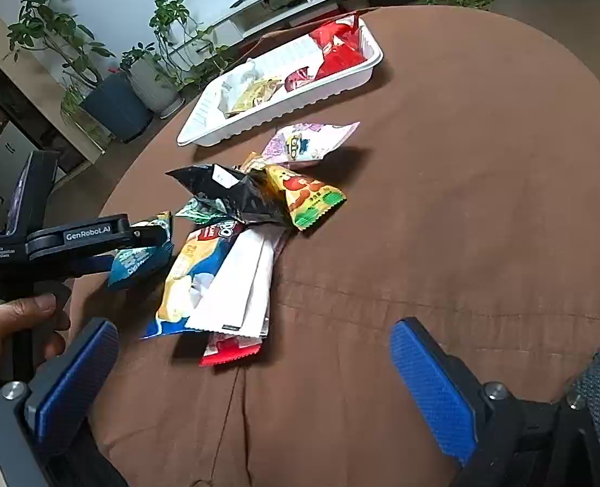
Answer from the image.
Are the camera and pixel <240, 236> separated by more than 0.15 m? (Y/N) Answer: Y.
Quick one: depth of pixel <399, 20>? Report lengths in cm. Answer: The depth is 38.5 cm.
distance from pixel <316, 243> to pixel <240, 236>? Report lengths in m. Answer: roughly 0.054 m
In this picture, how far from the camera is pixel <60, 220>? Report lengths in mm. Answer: Maybe 2137 mm.
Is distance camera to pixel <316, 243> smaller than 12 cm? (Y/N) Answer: N.
